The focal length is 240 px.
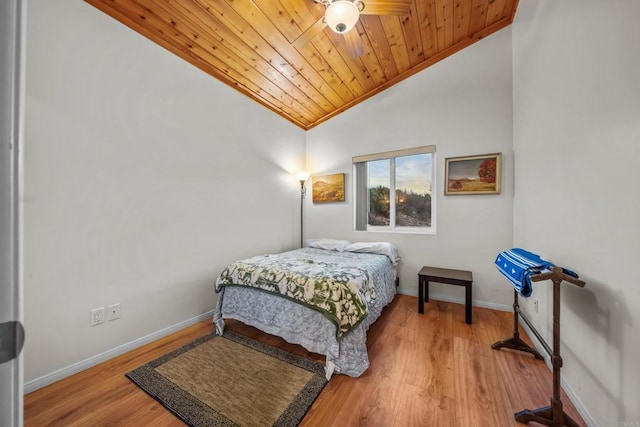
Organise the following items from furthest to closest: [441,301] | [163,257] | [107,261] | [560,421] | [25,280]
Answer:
[441,301] > [163,257] > [107,261] > [25,280] > [560,421]

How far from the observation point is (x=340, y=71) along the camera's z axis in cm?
301

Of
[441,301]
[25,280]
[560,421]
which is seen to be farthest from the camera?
[441,301]

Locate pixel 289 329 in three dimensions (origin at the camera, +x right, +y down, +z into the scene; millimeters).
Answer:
(-251, 954, 1971)

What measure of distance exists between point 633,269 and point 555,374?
2.34ft

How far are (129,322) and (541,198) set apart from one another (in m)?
3.54

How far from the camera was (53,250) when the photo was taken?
1.64 m

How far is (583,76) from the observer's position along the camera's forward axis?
54.1 inches

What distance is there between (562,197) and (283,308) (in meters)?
2.17

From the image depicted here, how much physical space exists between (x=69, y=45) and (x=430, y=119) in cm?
352

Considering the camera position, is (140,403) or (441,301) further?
(441,301)

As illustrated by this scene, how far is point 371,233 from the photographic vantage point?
11.7 ft

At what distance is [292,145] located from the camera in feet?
12.8

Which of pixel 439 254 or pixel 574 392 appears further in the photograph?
pixel 439 254

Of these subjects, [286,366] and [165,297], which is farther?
[165,297]

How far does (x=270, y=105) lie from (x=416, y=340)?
3.34 m

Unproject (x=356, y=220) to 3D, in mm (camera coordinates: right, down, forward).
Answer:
(576, 111, 3783)

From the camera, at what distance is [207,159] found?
260 centimetres

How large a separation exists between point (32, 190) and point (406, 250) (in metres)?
3.54

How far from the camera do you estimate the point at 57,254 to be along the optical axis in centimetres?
165

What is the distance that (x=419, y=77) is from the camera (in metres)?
3.23

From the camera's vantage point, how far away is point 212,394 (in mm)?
1528

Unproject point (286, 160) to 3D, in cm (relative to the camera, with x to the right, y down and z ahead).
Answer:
(-53, -83, 377)
